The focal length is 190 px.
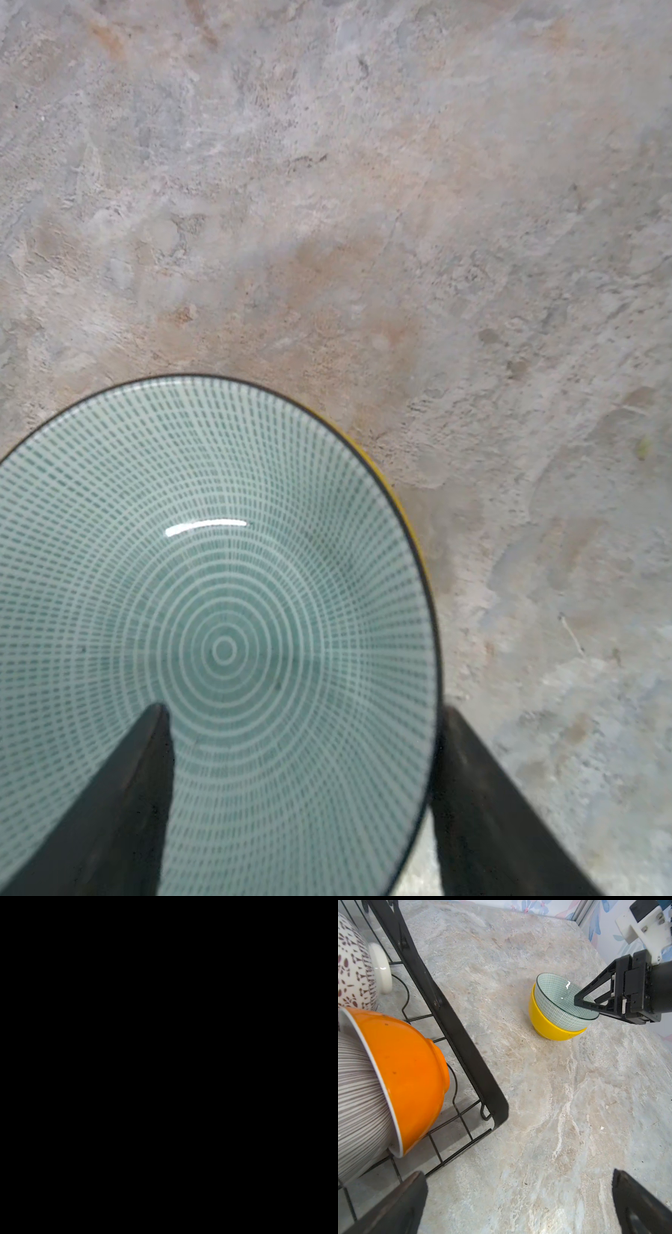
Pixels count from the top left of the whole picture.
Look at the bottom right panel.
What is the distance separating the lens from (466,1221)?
19.8 centimetres

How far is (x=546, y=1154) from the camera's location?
25.2 centimetres

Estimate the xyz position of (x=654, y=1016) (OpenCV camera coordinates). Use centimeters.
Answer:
(19.9, -6.3, 24.2)

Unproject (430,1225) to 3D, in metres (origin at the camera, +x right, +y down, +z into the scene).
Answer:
(-0.069, 0.139, 0.189)

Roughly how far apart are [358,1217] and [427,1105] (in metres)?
0.12

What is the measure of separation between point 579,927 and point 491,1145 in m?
0.65

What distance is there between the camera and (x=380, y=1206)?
0.242ft

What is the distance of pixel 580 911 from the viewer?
0.60 m

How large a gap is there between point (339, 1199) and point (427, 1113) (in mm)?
113

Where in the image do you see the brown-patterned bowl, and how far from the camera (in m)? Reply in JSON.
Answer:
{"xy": [339, 951], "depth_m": 0.163}

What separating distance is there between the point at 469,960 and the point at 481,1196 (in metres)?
0.34

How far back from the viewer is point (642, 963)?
0.22 metres

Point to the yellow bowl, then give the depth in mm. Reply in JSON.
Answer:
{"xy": [547, 1027], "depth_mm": 296}

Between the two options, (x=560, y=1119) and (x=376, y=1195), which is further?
(x=560, y=1119)

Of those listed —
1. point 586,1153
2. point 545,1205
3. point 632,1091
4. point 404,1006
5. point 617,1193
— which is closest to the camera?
point 617,1193

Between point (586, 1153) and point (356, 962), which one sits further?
point (586, 1153)

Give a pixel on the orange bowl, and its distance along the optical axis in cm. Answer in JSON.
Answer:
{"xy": [406, 1071], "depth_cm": 13.2}

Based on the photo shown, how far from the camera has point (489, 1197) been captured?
0.21 metres

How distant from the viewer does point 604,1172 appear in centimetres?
26.9

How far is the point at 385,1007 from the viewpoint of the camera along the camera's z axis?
0.26 meters
